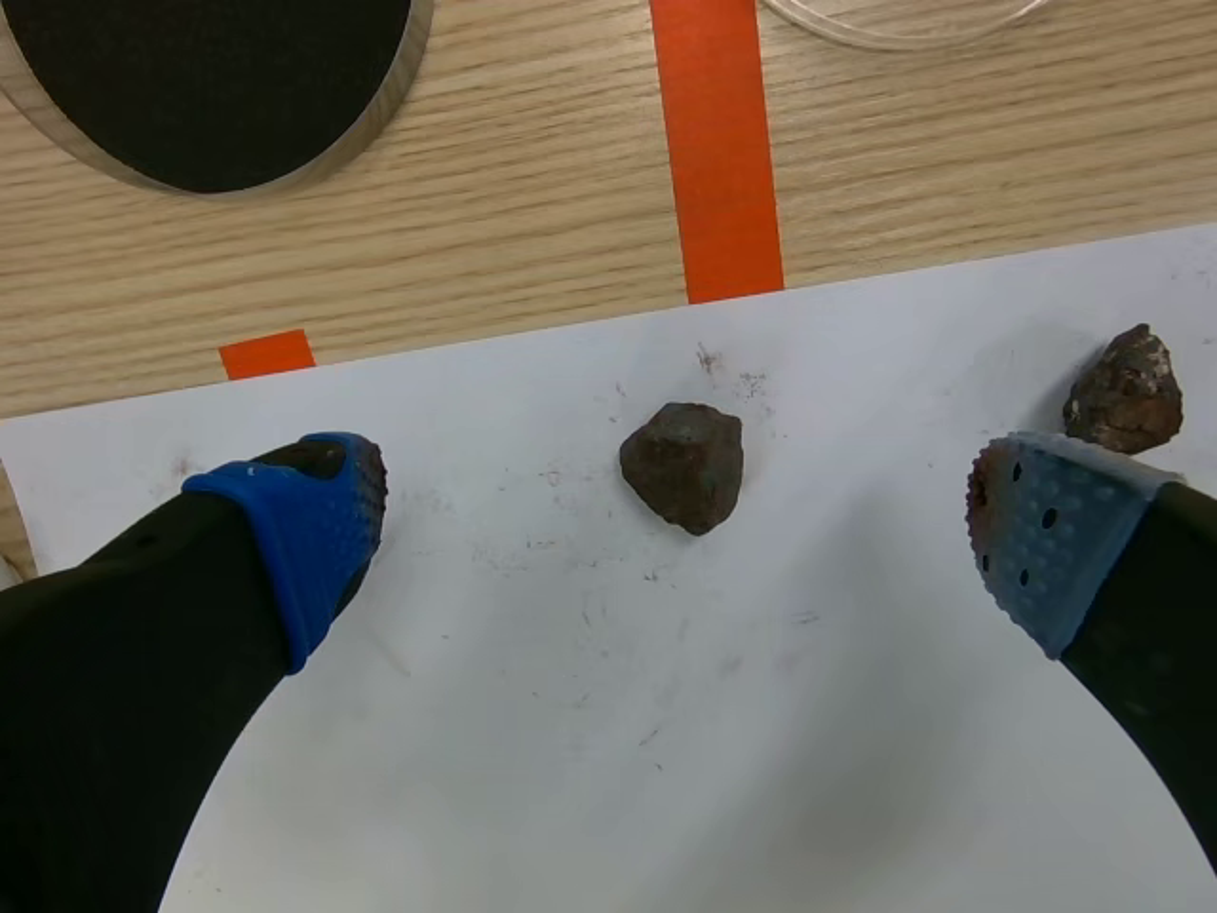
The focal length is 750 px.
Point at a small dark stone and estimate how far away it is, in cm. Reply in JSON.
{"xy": [1126, 404], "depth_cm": 13.7}
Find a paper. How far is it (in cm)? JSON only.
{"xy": [573, 704], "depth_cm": 17.8}
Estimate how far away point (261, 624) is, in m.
0.087
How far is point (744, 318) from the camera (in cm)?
15.6
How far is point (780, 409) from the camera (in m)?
0.160
